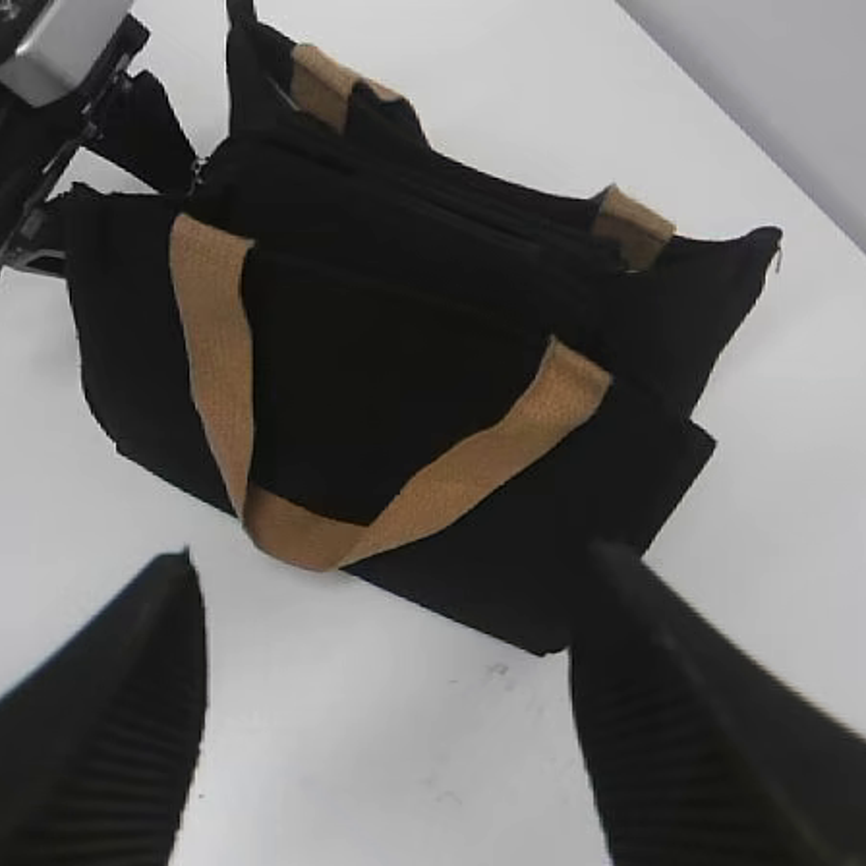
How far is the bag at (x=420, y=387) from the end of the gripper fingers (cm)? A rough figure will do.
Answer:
About 21 cm straight-line.
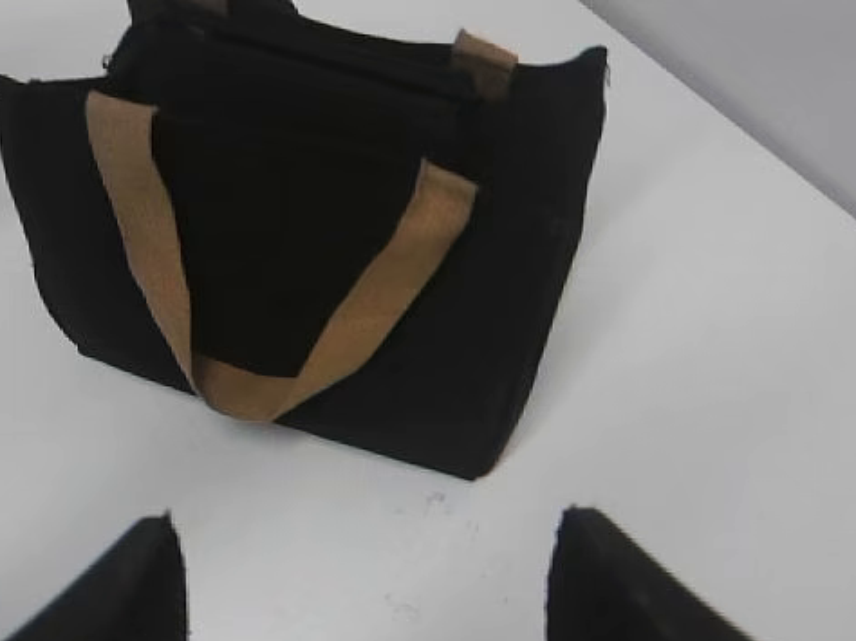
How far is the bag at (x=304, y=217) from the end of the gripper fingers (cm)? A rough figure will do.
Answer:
About 26 cm straight-line.
